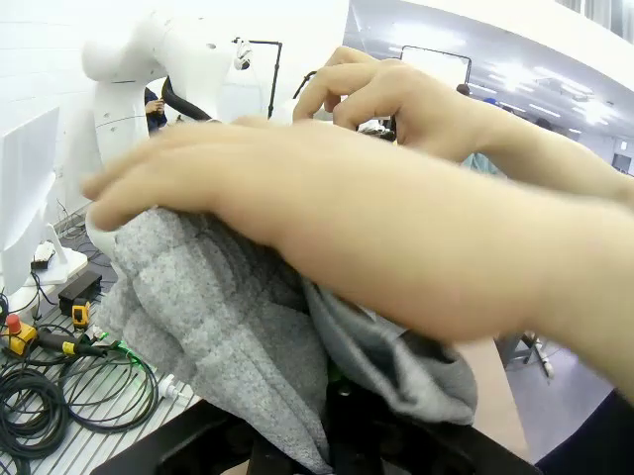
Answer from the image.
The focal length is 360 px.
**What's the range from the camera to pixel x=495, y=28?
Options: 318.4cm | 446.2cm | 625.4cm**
318.4cm

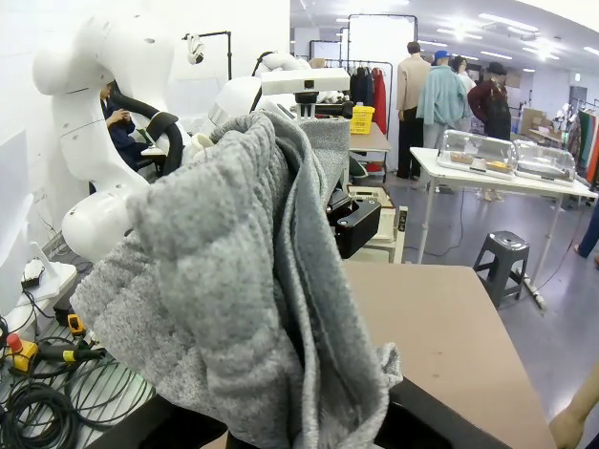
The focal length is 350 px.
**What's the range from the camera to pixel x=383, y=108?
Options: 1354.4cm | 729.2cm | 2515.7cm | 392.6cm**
392.6cm

